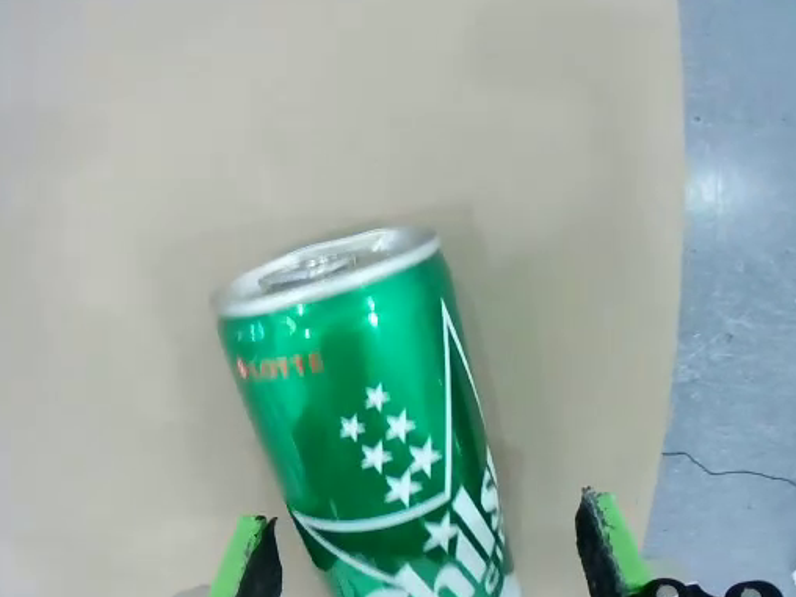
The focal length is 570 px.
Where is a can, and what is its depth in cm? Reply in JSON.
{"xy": [383, 481], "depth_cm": 11.3}
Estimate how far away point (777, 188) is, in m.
0.955
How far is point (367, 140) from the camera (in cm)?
13.9
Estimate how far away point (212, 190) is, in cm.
14.3
